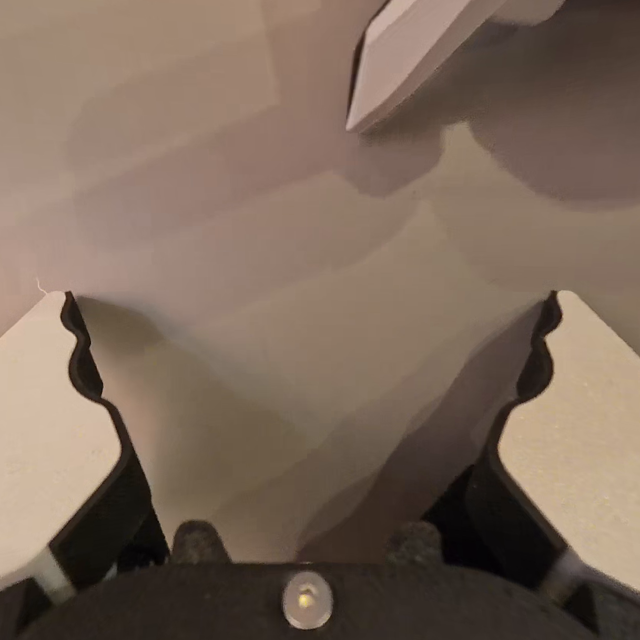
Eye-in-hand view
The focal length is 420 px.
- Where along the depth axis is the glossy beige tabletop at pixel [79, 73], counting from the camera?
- approximately 13.4 cm
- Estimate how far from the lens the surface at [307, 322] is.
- approximately 13.3 cm
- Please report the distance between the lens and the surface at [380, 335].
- approximately 13.3 cm
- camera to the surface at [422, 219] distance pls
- approximately 13.5 cm
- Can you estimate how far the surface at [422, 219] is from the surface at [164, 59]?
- approximately 9.9 cm
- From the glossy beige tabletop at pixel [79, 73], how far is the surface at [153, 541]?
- approximately 15.0 cm
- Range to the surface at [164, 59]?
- approximately 13.5 cm
